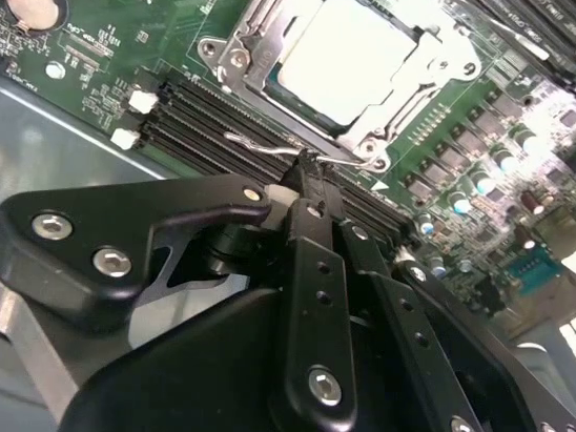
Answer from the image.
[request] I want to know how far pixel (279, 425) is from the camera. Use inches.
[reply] 2.4
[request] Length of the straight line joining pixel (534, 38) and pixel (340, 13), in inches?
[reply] 3.1
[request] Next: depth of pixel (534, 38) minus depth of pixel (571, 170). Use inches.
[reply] -1.4
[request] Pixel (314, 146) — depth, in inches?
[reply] 7.7
